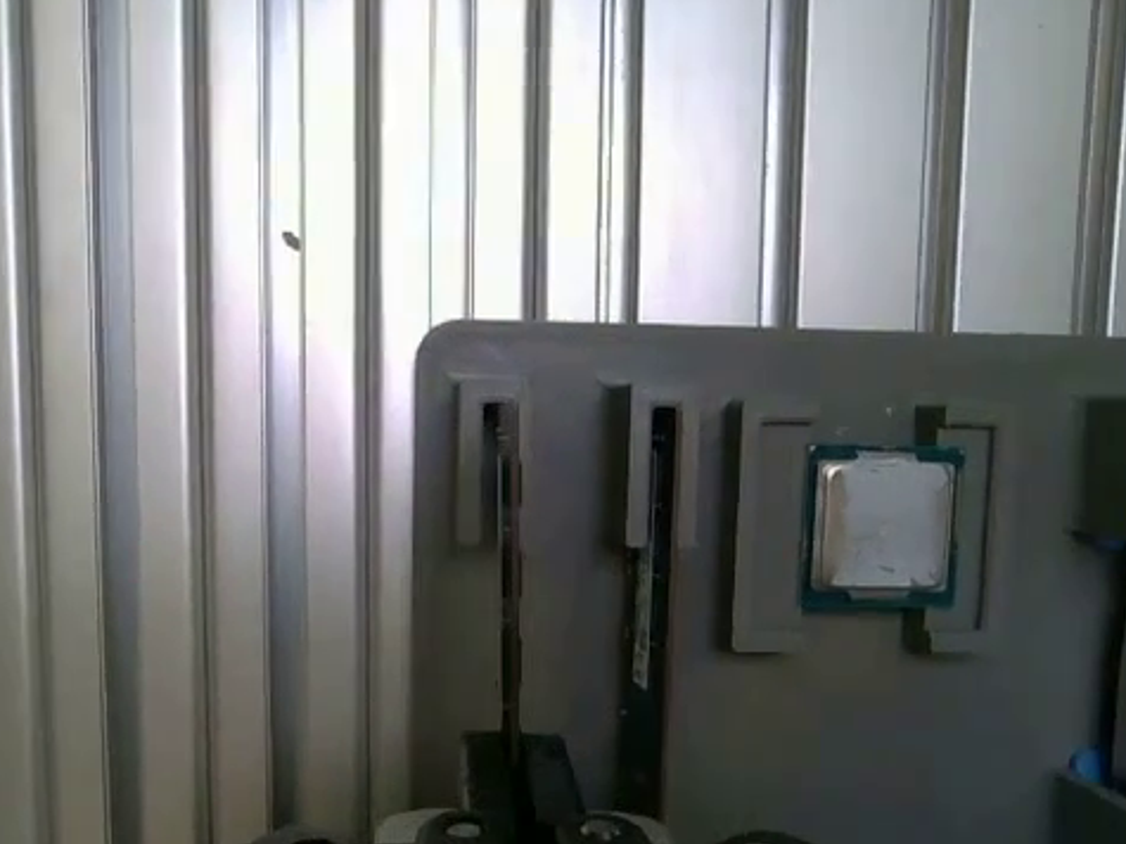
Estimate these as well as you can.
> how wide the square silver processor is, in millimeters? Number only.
32
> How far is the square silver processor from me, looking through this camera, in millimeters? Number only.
210
